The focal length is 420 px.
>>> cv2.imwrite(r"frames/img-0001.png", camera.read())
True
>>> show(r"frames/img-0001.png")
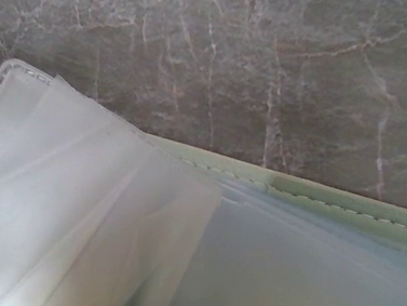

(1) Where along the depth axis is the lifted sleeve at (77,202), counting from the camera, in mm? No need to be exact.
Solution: 86 millimetres
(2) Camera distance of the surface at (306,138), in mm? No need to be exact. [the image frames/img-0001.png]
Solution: 87 millimetres
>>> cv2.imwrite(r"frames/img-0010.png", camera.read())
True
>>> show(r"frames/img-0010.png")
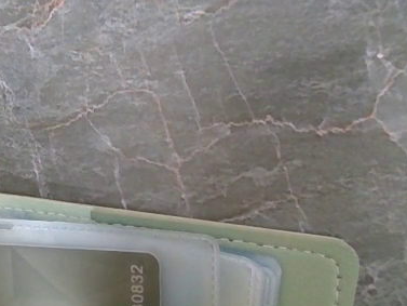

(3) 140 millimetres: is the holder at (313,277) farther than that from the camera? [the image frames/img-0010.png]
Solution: no
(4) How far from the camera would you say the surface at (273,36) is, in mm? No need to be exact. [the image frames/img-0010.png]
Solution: 87 millimetres
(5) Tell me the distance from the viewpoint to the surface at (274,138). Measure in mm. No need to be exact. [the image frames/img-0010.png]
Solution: 89 millimetres
